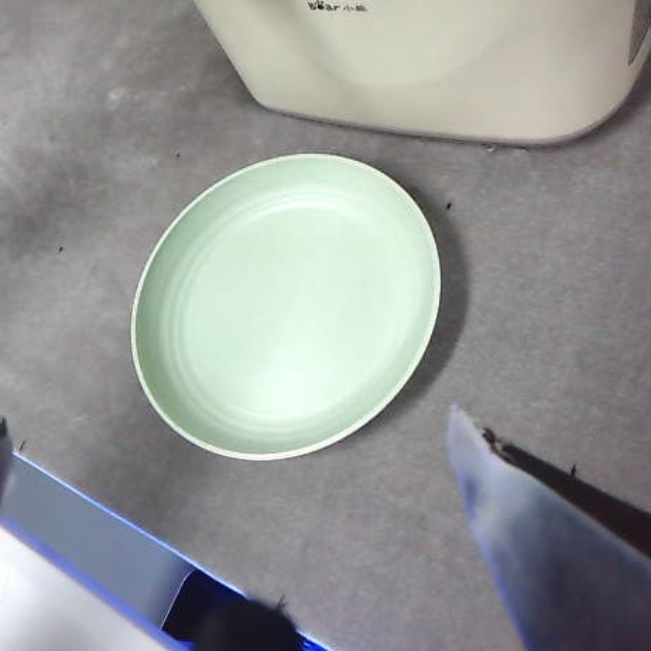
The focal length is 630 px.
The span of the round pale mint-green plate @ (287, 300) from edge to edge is 8 inches.
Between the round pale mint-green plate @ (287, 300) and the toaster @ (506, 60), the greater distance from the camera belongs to the round pale mint-green plate.
